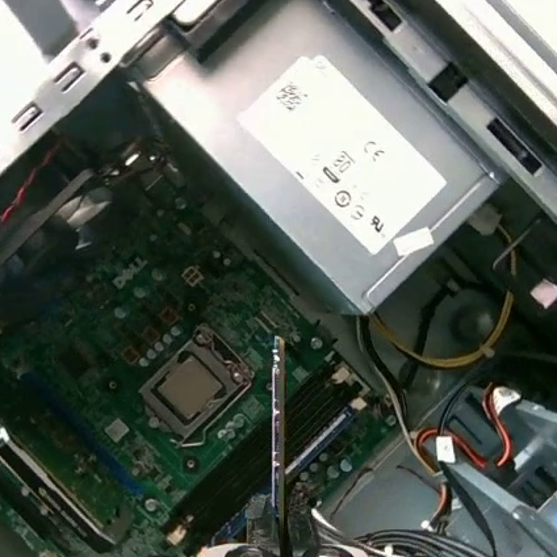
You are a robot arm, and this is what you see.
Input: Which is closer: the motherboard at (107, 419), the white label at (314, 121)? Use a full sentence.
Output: In the comparison between the motherboard at (107, 419) and the white label at (314, 121), the closer to the camera is the white label.
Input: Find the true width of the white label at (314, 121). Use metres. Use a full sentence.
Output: A grasp on the white label at (314, 121) requires a jaw opening of about 0.043 m.
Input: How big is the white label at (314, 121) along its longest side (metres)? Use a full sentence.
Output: The real-world length of the white label at (314, 121) comes to approximately 0.078 m.
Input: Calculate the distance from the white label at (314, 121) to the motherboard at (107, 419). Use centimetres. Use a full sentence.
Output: In the real scene, the white label at (314, 121) and the motherboard at (107, 419) are separated by 23.9 cm, point to point.
